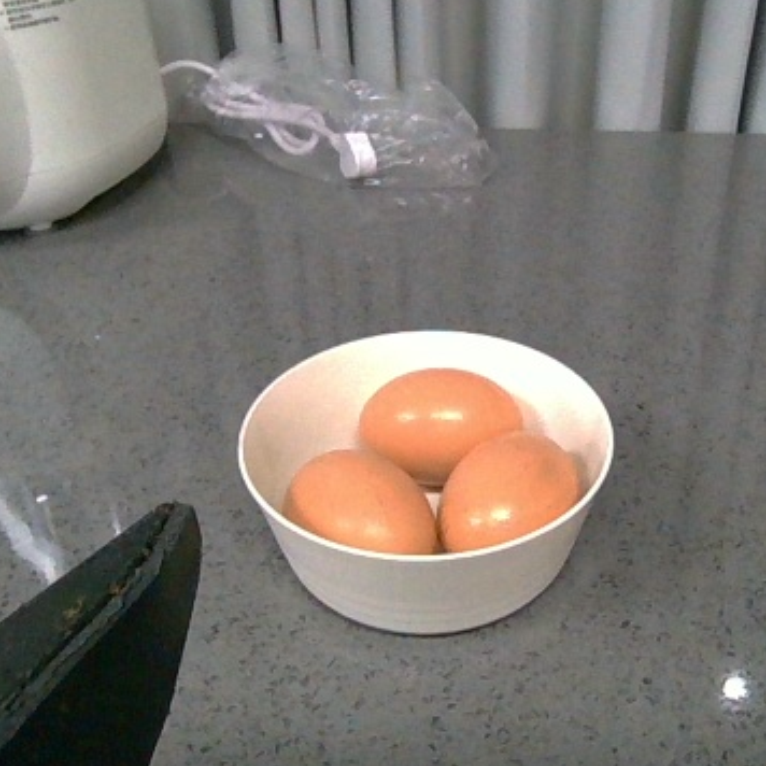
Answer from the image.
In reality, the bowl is 4 inches wide.
